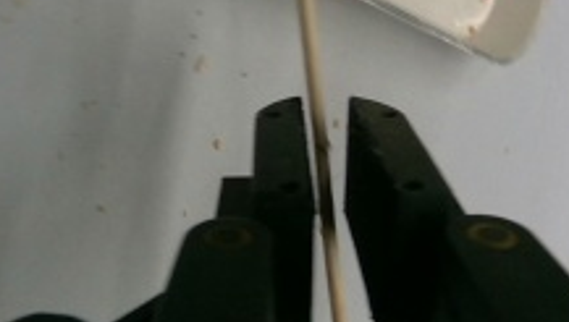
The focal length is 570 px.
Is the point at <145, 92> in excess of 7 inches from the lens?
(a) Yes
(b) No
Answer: (b)
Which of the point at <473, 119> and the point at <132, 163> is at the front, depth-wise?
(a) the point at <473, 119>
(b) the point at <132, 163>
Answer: (b)
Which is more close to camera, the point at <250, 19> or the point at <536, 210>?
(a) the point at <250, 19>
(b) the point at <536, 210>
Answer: (a)
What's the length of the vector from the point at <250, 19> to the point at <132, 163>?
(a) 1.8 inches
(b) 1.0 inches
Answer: (a)
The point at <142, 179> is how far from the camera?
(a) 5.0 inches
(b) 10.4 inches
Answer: (a)
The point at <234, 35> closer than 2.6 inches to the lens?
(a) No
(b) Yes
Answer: (a)
